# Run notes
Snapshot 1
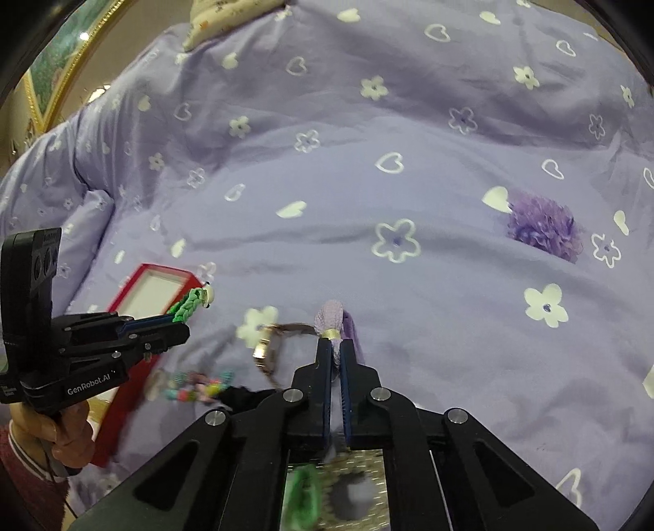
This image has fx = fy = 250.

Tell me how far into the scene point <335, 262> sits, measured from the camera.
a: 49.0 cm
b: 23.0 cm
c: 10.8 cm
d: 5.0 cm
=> b
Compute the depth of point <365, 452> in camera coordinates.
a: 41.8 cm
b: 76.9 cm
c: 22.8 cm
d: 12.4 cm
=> d
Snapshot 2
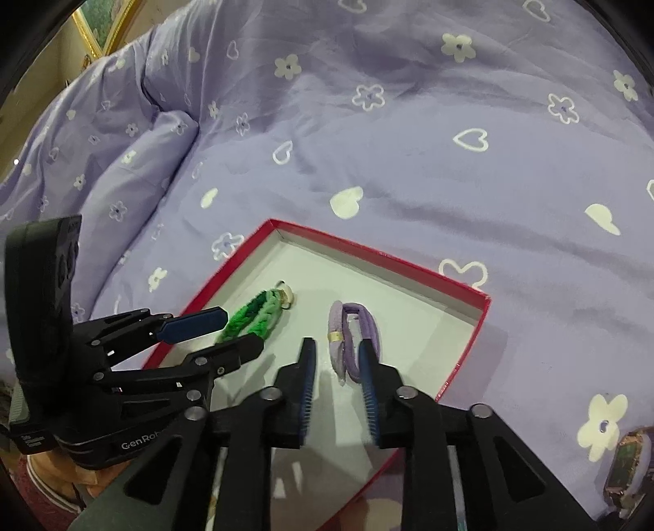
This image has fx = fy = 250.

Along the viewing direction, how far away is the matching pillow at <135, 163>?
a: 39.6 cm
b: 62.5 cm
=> a
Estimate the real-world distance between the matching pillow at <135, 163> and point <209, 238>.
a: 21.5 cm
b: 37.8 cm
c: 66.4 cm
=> b
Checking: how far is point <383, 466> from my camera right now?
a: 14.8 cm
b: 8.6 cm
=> b
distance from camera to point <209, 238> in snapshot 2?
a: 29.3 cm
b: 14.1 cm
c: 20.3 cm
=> a
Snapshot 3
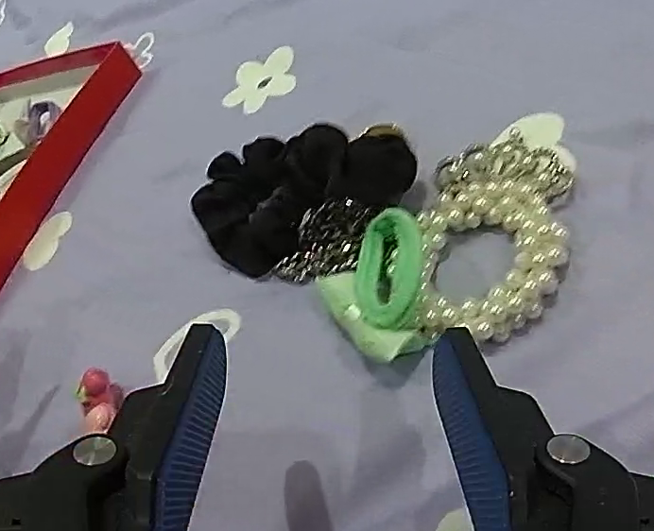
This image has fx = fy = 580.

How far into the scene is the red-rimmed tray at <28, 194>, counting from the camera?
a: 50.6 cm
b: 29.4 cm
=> b
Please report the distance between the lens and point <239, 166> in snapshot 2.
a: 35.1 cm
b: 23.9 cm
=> a
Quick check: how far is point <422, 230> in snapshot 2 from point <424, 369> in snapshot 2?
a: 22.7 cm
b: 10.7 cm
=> b
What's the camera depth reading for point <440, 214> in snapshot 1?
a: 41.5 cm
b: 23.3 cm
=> b
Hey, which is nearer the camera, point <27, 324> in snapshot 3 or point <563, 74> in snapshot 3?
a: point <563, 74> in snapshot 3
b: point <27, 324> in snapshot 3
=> a
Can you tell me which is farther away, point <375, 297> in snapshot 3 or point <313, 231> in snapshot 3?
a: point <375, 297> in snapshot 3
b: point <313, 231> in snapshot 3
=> b
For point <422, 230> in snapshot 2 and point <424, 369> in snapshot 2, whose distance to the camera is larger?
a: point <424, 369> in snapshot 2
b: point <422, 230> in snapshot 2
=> b
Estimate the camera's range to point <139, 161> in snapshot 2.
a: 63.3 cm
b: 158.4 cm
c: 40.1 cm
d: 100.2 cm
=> c
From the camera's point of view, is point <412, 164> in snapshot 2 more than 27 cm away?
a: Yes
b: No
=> b
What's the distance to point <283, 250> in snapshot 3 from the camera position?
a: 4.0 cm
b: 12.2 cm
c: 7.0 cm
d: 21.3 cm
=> d
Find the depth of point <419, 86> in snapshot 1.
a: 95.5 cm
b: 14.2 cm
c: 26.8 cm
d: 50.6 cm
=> c
